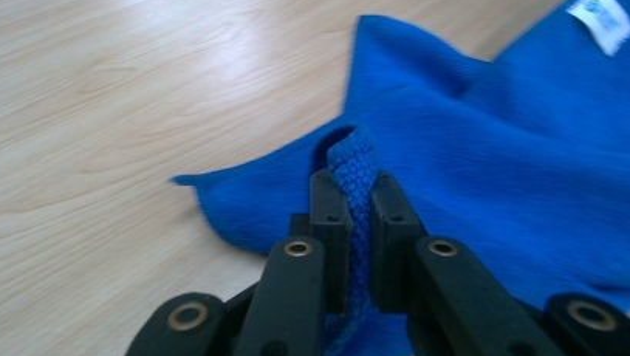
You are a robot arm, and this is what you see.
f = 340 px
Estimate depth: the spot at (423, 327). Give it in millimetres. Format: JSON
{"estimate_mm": 65}
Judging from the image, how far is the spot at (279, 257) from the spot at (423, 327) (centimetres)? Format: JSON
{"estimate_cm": 3.1}
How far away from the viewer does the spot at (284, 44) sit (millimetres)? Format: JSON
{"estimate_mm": 220}
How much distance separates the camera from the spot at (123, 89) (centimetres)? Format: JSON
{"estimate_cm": 18.6}
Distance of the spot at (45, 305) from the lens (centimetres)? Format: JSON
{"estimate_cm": 12.2}
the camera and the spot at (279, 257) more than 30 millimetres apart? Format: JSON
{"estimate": true}
